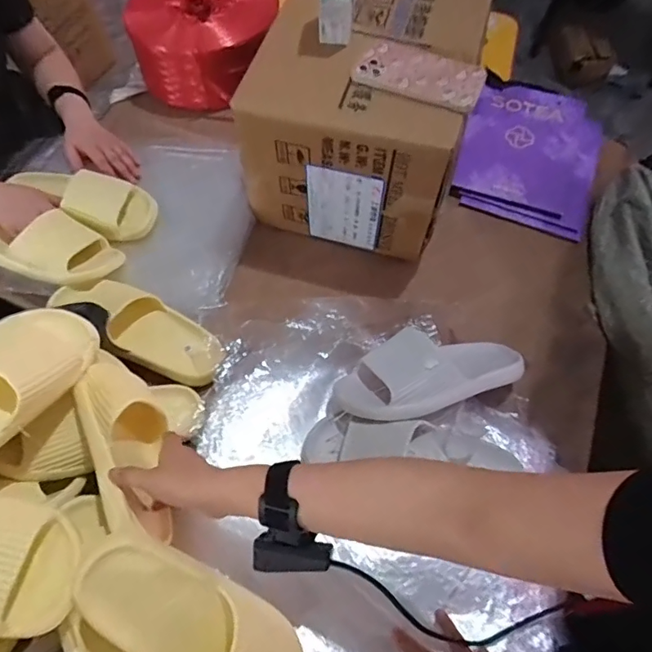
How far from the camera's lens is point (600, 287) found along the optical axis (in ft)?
2.31

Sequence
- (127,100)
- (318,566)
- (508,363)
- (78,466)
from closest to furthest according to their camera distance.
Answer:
(318,566) → (78,466) → (508,363) → (127,100)

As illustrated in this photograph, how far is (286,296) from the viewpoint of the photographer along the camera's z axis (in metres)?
0.71

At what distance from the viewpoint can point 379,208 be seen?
0.68 metres

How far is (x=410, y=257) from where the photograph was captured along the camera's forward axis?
0.74m

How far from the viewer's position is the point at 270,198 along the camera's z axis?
0.72 meters

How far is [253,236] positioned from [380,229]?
0.654 ft

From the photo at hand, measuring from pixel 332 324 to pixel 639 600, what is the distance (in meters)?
0.46

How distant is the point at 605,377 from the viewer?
2.265 ft

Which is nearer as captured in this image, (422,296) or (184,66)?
(422,296)

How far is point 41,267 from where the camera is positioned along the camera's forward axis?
2.243 ft

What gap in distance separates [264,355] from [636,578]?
0.44 metres

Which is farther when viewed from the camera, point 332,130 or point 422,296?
point 422,296

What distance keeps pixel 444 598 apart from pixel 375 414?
209 millimetres

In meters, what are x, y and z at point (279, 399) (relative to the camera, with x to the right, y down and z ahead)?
(-0.060, 0.094, 0.623)

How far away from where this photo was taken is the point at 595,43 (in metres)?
1.37

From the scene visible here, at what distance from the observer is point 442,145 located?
55.5cm

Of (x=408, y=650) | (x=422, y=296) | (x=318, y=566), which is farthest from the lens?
(x=422, y=296)

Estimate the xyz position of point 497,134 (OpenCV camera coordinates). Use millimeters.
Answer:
(287, -321, 818)

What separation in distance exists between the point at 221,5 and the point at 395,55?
0.42 meters

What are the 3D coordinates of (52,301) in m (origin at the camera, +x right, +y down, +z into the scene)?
(-0.382, -0.035, 0.681)

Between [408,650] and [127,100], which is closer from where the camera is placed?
[408,650]

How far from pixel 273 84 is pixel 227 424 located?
0.42 metres
